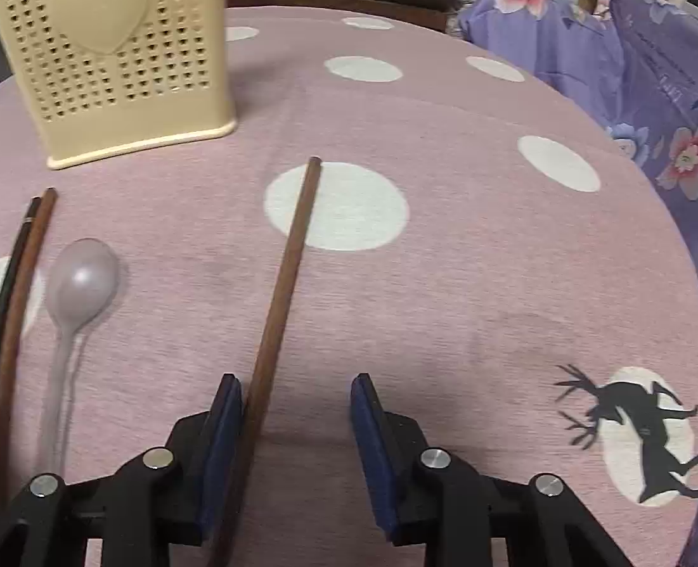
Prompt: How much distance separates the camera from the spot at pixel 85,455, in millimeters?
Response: ~101 millimeters

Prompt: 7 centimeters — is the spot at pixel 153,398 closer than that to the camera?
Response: no

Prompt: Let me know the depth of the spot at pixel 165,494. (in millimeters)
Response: ~64 millimeters

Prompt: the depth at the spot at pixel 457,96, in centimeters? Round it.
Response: ~30 centimeters

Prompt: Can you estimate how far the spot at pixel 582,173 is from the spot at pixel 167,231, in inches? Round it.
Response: ~11 inches

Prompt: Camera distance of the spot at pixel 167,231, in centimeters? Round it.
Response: ~17 centimeters

